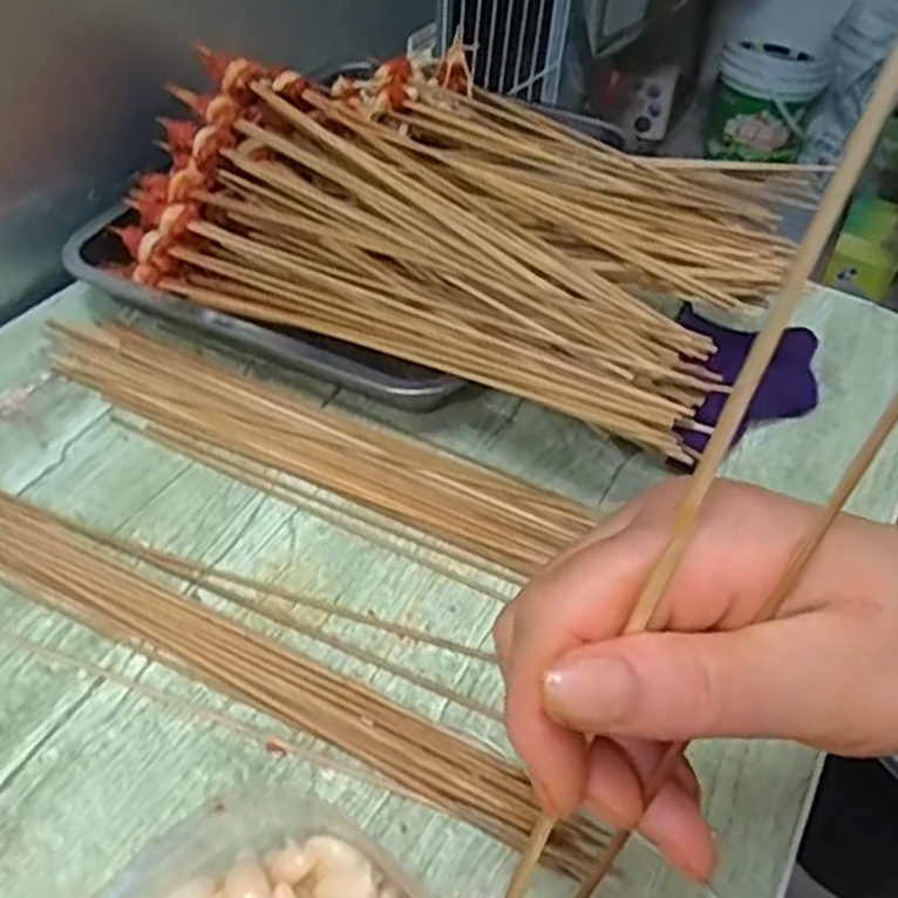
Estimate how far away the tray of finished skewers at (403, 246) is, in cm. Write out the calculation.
Opposite edges: (106, 213), (746, 357)
True size ≈ 46.2 cm
Size in the image = √((746 - 106)² + (357 - 213)²) = 656 px
Focal length ≈ 840 px
Distance = focal length · true size / size in the image = 840 · 46.2 / 656 = 59.2 cm
